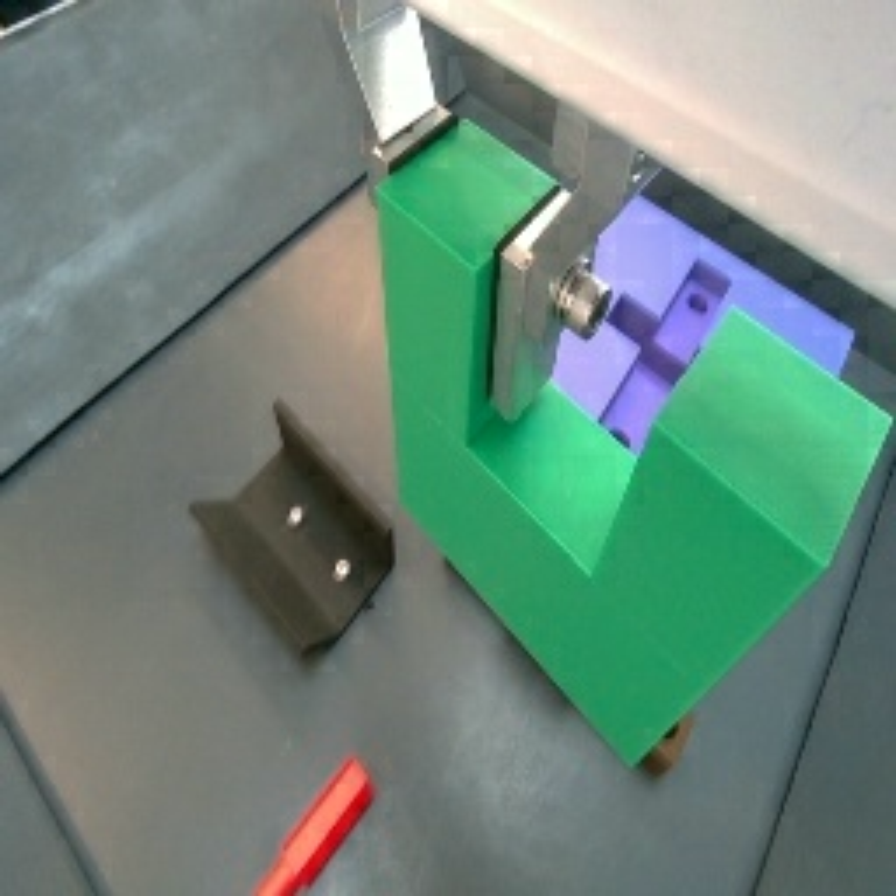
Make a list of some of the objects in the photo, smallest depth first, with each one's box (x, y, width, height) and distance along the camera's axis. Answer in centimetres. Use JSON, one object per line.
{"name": "red plastic stick", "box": [256, 760, 118, 136], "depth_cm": 32.4}
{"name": "brown plastic part", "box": [640, 714, 53, 63], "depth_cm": 33.1}
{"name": "purple plastic block", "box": [553, 196, 301, 256], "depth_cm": 46.8}

